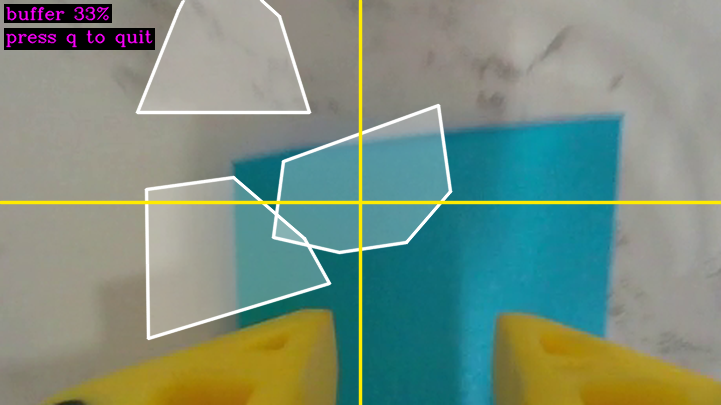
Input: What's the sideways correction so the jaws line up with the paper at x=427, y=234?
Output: Right: 0.2 centimetres
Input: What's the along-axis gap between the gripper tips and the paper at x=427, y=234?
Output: About 2.8 centimetres
